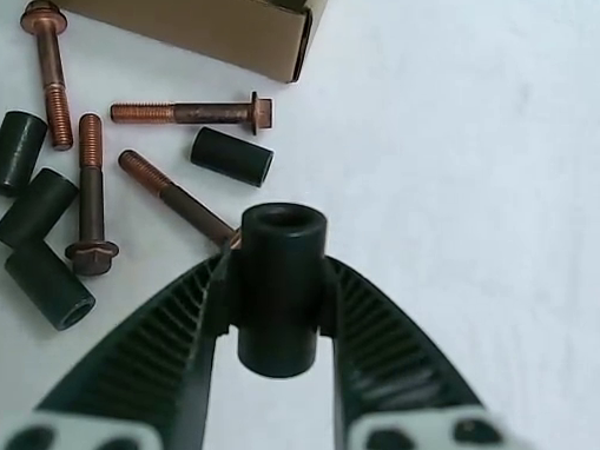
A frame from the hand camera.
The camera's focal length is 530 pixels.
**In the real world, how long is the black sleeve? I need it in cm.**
4.5 cm

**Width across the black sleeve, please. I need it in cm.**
2.2 cm

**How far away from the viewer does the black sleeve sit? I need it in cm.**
12.8 cm

